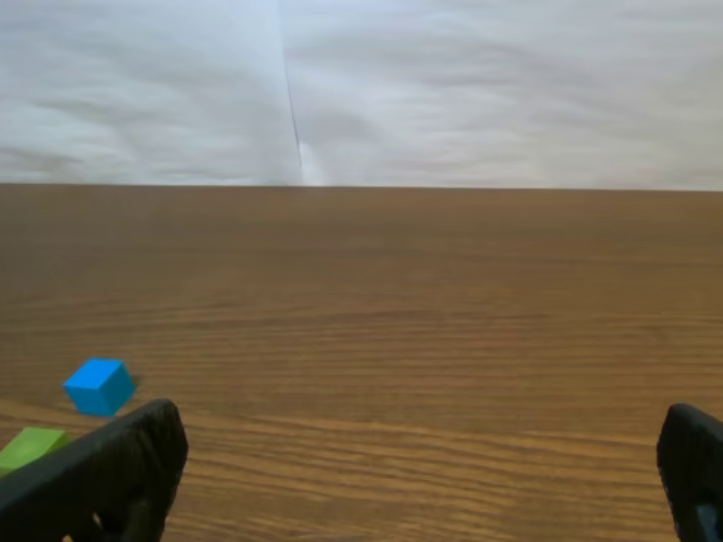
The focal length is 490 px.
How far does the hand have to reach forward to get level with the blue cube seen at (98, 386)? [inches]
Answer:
Something like 6.7 in.
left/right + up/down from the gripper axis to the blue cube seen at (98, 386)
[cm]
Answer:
It's 21.2 cm to the left and 14.1 cm down in the gripper's frame.
